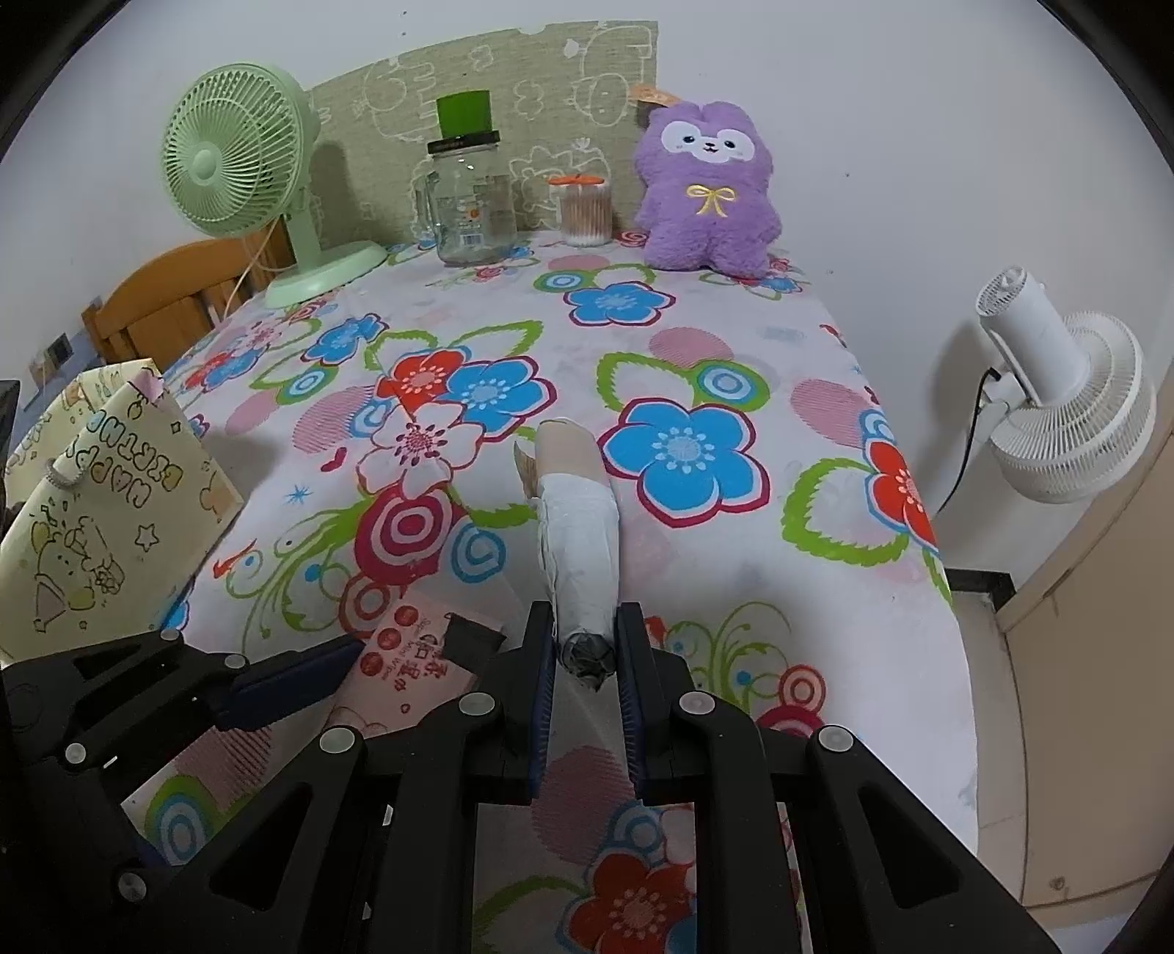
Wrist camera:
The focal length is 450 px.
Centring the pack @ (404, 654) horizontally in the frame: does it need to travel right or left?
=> right
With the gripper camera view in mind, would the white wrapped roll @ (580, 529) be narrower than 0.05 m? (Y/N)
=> Y
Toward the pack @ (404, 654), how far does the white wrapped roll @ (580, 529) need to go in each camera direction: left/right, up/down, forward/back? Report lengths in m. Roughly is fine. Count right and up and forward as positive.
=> [-0.06, -0.04, +0.01]
